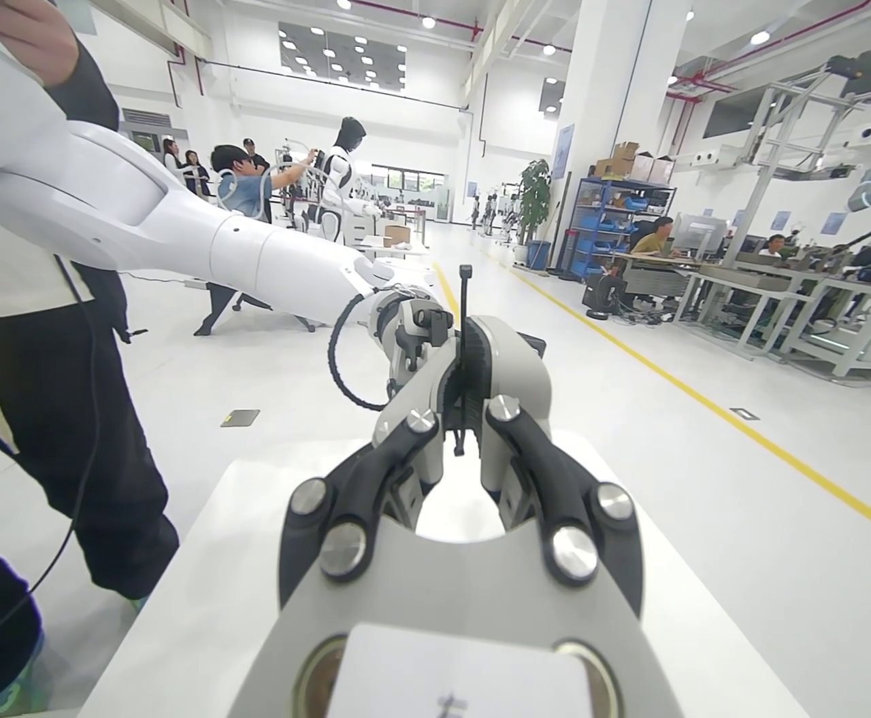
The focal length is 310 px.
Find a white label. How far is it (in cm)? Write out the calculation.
Location: (395, 672)
Edge pixels: (339, 670), (584, 670)
Apparent size = 584 - 339 = 245 px
Real size: about 3.4 cm
Depth = focal length * real size / apparent size = 310 * 3.4 / 245 = 4.3 cm
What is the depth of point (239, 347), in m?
2.041
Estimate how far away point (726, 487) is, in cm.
142.9
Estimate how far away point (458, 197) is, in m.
7.049
